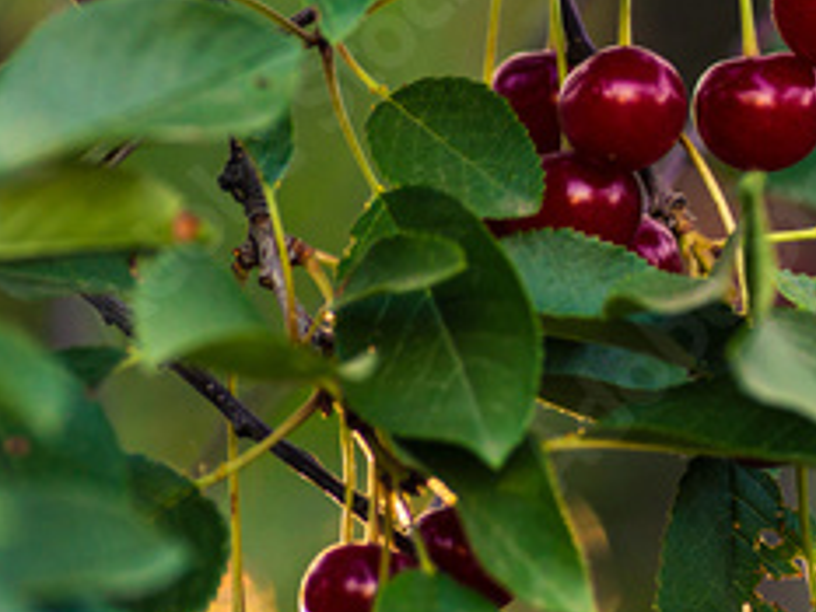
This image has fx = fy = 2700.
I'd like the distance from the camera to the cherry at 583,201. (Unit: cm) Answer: The camera is 37.4cm from the cherry at 583,201.
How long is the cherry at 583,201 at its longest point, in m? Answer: I make the cherry at 583,201 about 0.021m.
